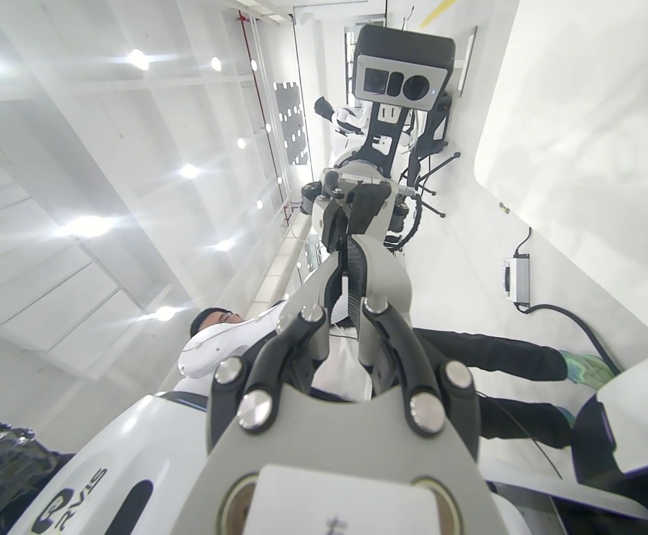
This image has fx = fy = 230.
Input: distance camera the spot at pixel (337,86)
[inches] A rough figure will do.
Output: About 225 inches.
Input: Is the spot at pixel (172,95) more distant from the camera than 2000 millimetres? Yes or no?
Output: Yes.
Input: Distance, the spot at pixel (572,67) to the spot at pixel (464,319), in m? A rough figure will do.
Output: About 2.06 metres.
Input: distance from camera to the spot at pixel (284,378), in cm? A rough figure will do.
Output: About 7 centimetres.
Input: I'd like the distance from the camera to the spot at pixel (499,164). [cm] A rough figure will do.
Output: About 37 centimetres.
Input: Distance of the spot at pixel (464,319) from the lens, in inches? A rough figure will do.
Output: About 77 inches.
